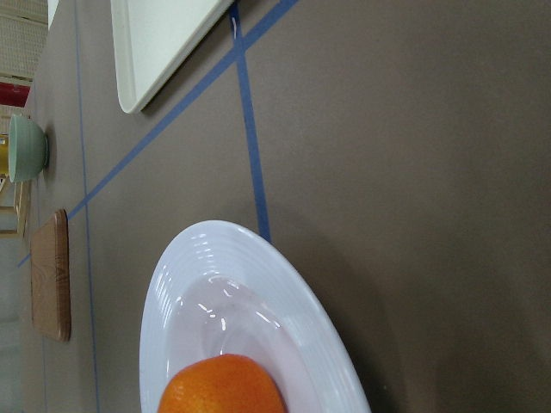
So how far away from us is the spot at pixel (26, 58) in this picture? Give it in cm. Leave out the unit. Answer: 177.8
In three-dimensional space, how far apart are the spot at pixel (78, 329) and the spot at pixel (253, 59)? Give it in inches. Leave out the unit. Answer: 21.0
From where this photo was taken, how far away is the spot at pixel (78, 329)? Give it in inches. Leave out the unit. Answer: 23.7
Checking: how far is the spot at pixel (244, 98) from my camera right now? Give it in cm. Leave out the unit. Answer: 25.4
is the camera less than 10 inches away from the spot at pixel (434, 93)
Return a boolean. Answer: true
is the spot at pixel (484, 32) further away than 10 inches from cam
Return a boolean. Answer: false
